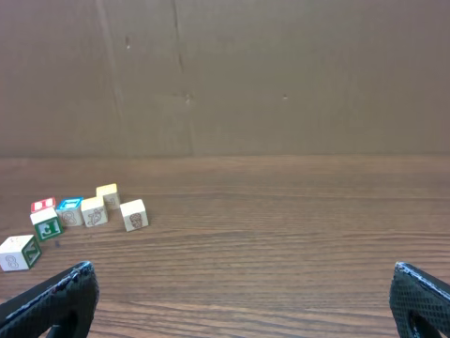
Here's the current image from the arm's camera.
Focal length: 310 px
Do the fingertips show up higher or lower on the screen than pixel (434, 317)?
higher
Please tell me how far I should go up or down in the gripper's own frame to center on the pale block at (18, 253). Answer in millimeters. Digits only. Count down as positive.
167
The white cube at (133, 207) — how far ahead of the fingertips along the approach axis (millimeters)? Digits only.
289
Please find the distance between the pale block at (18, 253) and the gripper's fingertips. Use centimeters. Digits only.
37
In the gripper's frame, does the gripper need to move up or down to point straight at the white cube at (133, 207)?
down
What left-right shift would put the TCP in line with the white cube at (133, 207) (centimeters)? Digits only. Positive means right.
-15
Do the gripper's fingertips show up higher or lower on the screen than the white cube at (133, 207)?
lower
